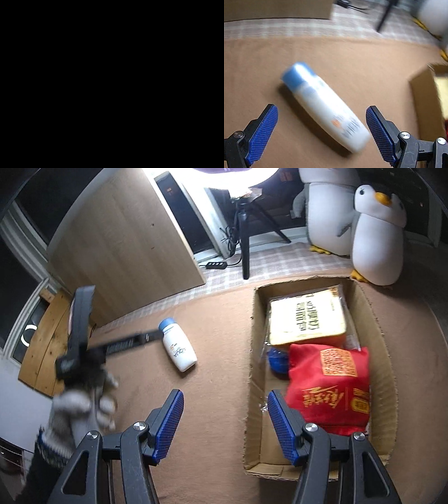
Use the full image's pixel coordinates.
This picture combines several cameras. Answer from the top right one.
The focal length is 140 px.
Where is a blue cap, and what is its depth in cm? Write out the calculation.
Location: (298, 76)
Opposite edges: (285, 84), (308, 66)
Span in the image = √((308 - 285)² + (84 - 66)²) = 29 px
True span ≈ 3.9 cm
Depth = focal length × true span / span in the image = 140 × 3.9 / 29 = 18.8 cm
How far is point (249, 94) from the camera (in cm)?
18.3
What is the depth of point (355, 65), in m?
0.237
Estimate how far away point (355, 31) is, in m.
0.280
